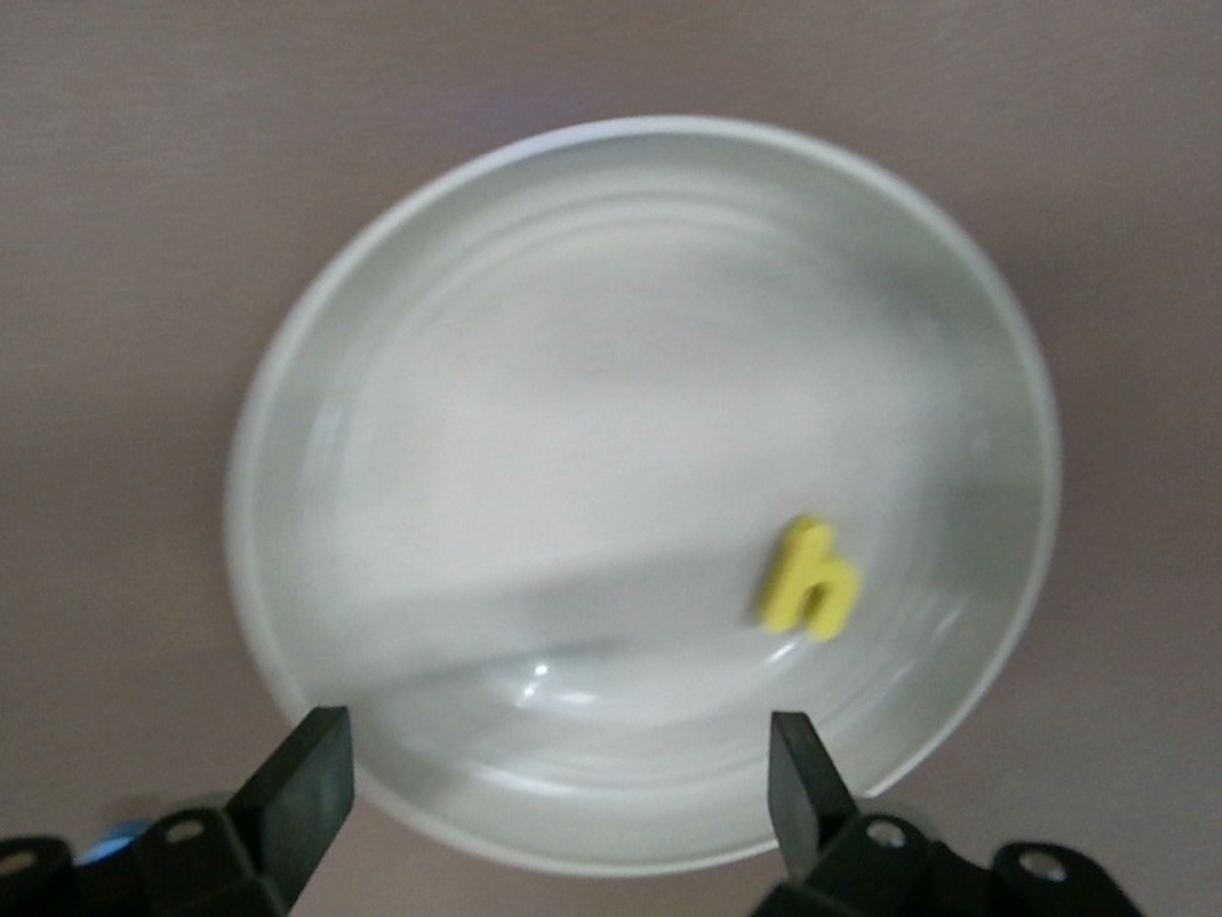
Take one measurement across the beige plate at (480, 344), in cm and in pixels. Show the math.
Actual span ≈ 19.5 cm
Edge pixels: (266, 683), (1016, 308)
Apparent span = √((1016 - 266)² + (683 - 308)²) = 839 px
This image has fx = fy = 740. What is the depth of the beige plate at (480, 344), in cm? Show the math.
Distance from the camera = focal length · actual span / apparent span = 740 · 19.5 / 839 = 17.2 cm
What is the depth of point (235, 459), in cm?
18.6
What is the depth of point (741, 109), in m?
0.17
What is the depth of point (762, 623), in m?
0.21
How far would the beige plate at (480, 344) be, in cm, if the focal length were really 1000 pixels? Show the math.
Distance from the camera = focal length · actual span / apparent span = 1000 · 19.5 / 839 = 23.2 cm
